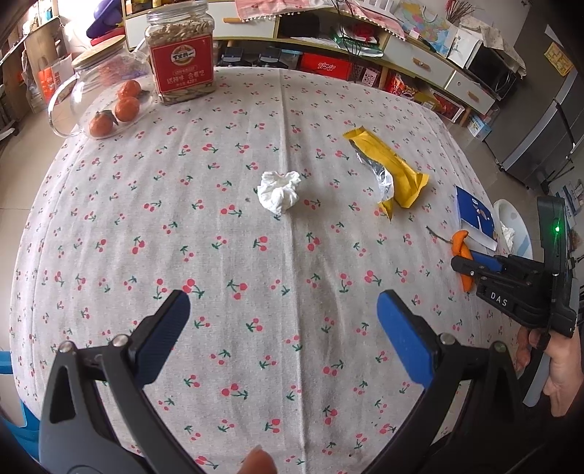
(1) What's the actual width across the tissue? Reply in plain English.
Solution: The real width of the tissue is roughly 3.5cm.
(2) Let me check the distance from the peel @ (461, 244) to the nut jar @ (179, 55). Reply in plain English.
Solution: distance from the peel to the nut jar is roughly 41.7cm
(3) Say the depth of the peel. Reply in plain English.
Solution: The peel appears at a camera distance of 20.1cm.
